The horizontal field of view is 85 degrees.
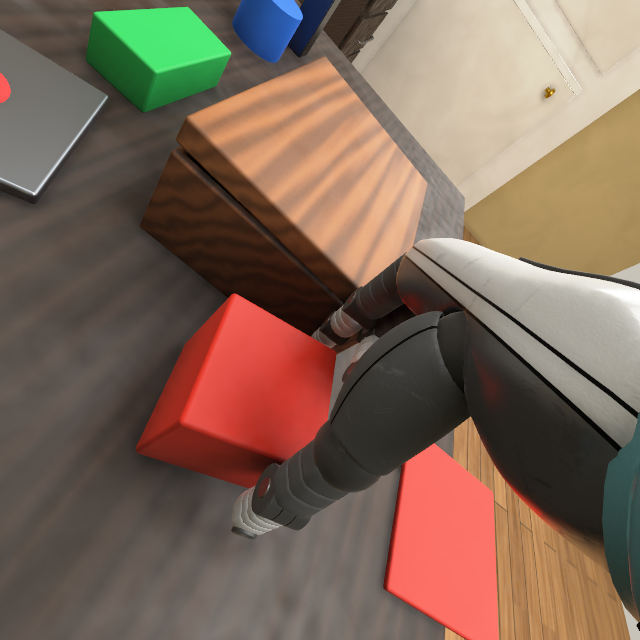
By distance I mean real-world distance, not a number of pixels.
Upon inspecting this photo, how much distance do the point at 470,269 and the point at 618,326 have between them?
0.130 ft

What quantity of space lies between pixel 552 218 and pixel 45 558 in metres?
3.65

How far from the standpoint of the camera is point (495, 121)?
2543 mm

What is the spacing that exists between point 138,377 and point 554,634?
2246 mm

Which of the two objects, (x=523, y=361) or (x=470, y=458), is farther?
(x=470, y=458)

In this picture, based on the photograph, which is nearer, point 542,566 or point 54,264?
point 54,264

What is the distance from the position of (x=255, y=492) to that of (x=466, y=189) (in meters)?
3.29

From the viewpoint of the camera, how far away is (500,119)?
252.6 centimetres

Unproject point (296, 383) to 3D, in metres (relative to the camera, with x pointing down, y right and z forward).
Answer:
(0.027, -0.010, 0.149)

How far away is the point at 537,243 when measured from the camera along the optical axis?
313.2cm

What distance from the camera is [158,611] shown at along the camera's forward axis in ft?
0.45

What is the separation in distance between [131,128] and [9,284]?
0.450 ft

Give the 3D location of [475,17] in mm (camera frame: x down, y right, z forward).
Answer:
(-1944, 999, 2217)

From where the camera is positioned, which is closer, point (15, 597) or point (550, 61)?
point (15, 597)

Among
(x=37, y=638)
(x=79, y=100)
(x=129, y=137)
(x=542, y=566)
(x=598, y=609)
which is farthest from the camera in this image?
(x=598, y=609)

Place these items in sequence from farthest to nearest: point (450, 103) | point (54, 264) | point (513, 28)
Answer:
point (450, 103) > point (513, 28) > point (54, 264)

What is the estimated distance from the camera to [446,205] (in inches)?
22.62

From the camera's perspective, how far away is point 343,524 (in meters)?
0.20

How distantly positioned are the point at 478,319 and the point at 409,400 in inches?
0.97

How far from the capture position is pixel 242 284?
0.21 meters

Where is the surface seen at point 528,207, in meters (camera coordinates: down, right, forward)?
(-0.965, 1.788, 2.958)

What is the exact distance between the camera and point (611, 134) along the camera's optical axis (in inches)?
97.40

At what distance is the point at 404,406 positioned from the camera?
83mm
